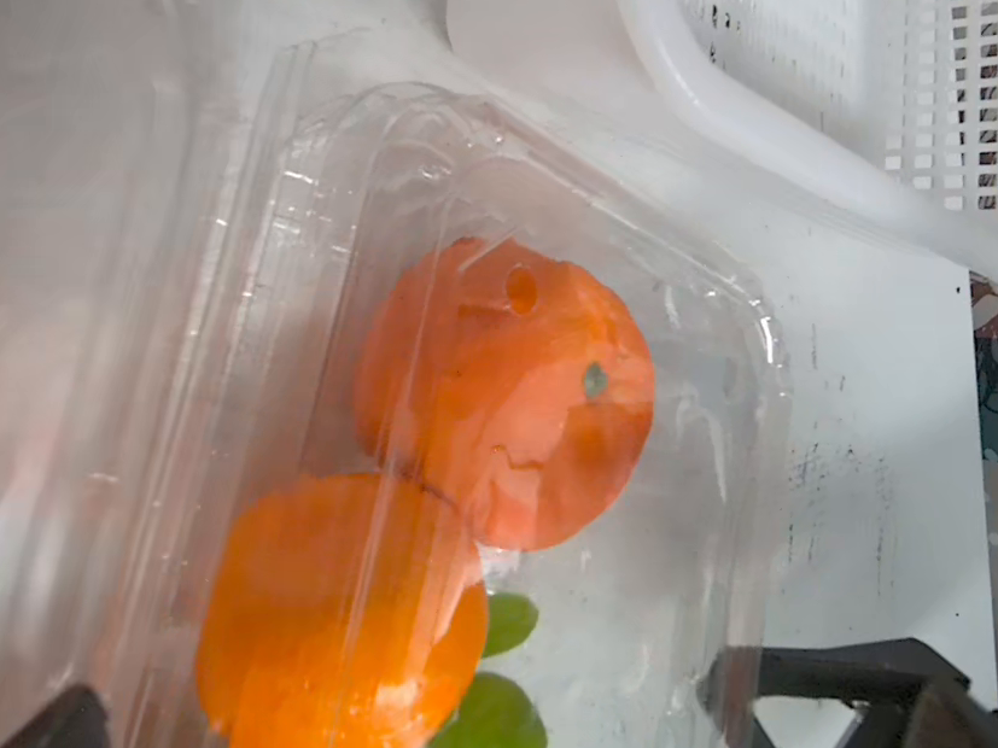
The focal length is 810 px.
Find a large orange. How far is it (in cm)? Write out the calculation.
Location: (505, 374)
Edges: (431, 487), (594, 278)
Size in the image = √((594 - 431)² + (487 - 278)²) = 265 px
True size ≈ 6.0 cm
Depth = focal length · true size / size in the image = 810 · 6.0 / 265 = 18.3 cm
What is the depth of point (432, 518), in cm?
17.3
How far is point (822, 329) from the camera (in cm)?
40.7
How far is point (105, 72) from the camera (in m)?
0.184
